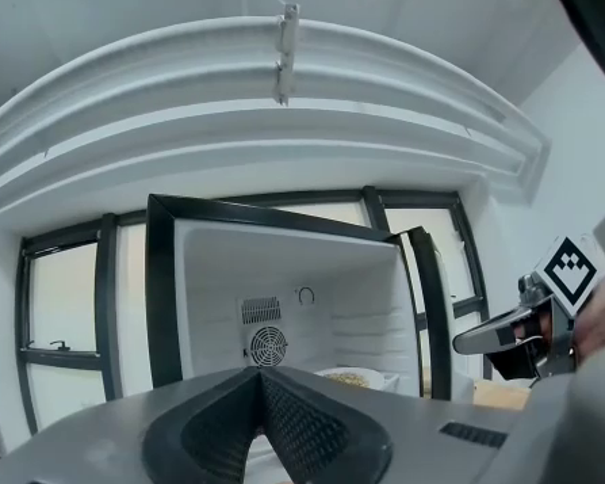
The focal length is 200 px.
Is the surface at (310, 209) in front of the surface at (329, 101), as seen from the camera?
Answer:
no
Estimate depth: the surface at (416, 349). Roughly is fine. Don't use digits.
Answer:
three hundred thirty-one millimetres
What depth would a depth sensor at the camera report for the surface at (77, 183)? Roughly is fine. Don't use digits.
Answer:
six hundred ninety-nine millimetres
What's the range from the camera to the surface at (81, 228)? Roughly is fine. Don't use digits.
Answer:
eight hundred forty-three millimetres
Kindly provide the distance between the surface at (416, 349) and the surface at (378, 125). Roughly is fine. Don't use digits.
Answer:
one thousand one hundred ninety-four millimetres
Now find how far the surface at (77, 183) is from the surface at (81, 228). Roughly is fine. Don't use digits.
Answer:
three hundred thirty-five millimetres
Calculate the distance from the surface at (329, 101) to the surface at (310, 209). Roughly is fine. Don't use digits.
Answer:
six hundred ten millimetres
